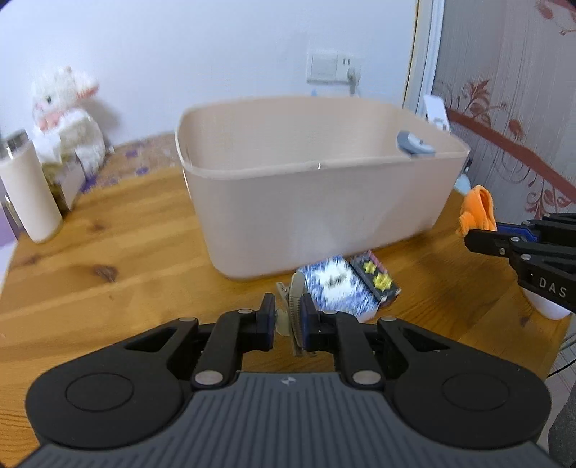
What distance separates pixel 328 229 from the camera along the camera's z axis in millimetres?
222

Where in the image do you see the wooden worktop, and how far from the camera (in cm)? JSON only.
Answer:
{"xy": [108, 259], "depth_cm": 25.4}

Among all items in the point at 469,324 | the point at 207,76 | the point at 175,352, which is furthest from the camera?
the point at 207,76

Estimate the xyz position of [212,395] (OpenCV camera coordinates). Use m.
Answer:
(-0.018, 0.037, 0.052)

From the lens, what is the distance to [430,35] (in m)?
0.61

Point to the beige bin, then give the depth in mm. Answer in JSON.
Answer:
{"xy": [317, 202], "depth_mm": 195}

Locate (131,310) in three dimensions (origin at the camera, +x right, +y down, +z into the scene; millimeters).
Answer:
(-146, 70, 211)

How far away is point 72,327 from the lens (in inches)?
7.29

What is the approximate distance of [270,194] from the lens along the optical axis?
177mm

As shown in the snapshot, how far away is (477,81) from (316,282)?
826mm

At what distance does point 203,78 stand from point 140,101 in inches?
5.88

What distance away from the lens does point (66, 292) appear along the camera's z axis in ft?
0.70

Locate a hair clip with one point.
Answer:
(296,306)

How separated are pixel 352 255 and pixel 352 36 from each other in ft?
2.16

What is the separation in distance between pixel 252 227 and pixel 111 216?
248 millimetres

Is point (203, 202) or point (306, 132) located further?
point (306, 132)

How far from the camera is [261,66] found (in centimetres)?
54.9

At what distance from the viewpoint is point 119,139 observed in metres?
0.50

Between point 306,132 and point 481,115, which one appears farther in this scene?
point 481,115

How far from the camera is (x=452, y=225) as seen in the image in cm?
32.8
